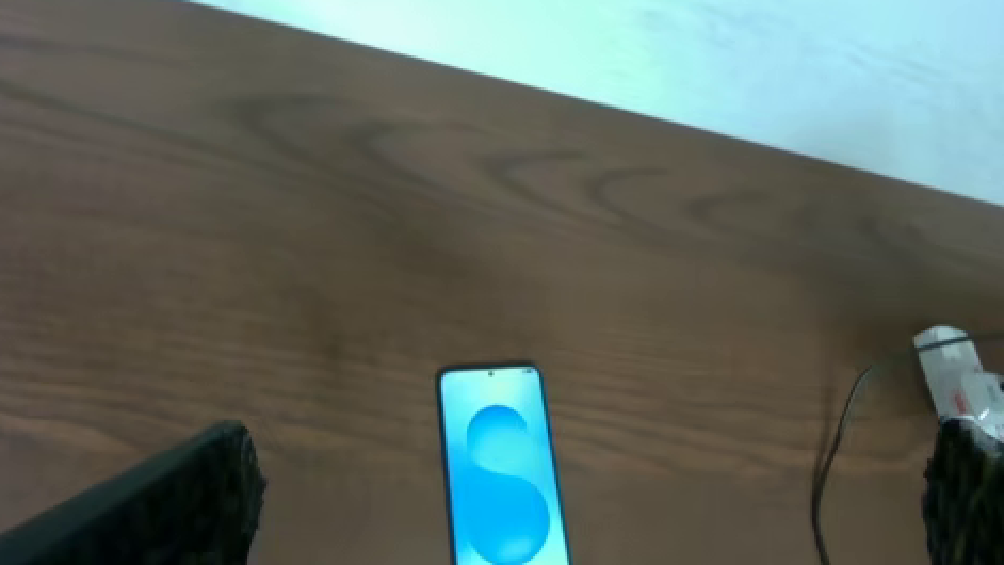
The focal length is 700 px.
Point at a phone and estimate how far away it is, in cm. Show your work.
Position in the image: (510, 549)
Opposite edges: (445, 490), (558, 480)
Size in pixels = √((558 - 445)² + (490 - 480)²) = 113 px
Actual size ≈ 7.5 cm
Distance from the camera = focal length · actual size / size in pixels = 700 · 7.5 / 113 = 46.5 cm
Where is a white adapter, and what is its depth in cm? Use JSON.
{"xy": [970, 397], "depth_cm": 61.7}
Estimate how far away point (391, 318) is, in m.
0.487
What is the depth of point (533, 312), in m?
0.538
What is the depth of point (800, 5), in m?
0.598
